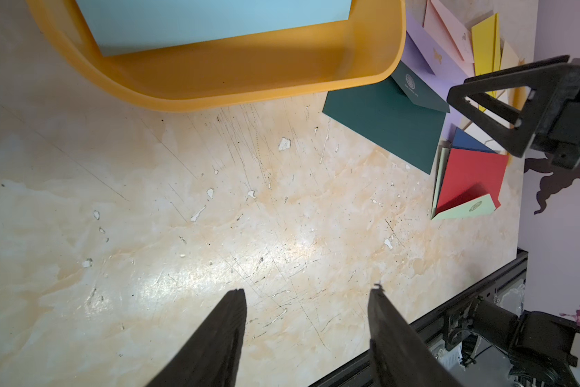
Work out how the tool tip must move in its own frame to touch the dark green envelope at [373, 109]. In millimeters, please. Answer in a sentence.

Using the gripper's own axes, the move from the fingertips to the dark green envelope at [373, 109] is 90 mm to the right, 25 mm up and 228 mm forward.

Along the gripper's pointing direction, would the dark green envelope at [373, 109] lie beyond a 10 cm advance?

Yes.

